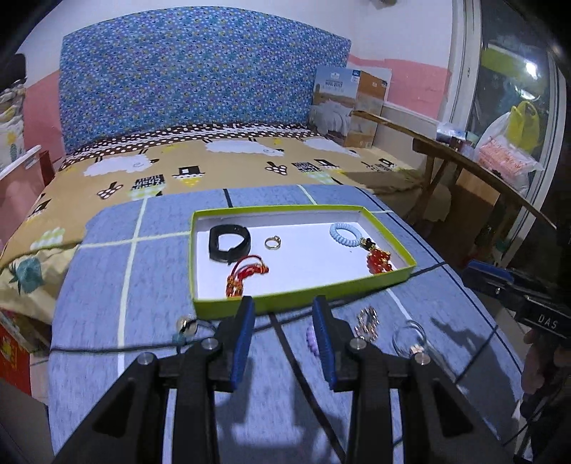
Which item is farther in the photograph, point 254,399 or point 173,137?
point 173,137

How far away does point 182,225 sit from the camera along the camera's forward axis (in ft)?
1.003

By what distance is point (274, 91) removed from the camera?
1186 millimetres

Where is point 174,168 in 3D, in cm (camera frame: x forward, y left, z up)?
(64.4, 36.3, 25.9)

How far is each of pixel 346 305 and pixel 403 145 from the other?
1.377m

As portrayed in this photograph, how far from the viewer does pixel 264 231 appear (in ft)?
1.041

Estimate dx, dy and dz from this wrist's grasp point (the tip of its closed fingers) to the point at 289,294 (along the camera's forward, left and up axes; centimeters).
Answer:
(7.0, -0.7, -1.1)

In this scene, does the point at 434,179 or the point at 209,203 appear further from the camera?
the point at 434,179

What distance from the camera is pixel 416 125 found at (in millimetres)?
1037

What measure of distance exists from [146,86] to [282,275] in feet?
4.316

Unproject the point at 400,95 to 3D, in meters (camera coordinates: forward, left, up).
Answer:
(1.064, -0.800, 1.008)

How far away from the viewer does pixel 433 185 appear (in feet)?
2.446

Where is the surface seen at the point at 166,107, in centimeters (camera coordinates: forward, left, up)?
(95.5, 67.3, 79.4)

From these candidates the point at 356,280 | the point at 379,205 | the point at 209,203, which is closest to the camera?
the point at 356,280

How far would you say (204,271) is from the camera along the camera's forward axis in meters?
0.244

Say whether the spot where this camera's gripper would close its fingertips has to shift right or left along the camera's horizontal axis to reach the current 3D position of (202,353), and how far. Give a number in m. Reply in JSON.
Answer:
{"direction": "left", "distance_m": 0.029}

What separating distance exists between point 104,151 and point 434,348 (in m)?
1.336

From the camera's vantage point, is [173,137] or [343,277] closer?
[343,277]

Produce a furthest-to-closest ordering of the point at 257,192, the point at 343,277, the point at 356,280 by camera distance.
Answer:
the point at 257,192 > the point at 343,277 > the point at 356,280

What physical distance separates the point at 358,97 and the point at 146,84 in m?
1.220

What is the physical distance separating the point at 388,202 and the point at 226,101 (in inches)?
43.25

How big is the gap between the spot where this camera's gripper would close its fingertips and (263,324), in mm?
86

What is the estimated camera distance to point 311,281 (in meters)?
0.256

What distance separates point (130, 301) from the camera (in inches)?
7.54

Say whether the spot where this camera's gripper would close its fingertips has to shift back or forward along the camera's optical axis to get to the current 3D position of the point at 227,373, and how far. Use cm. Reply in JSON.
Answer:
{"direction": "back", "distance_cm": 6.6}

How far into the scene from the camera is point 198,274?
0.782 feet

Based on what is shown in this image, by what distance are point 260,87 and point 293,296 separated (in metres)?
1.407
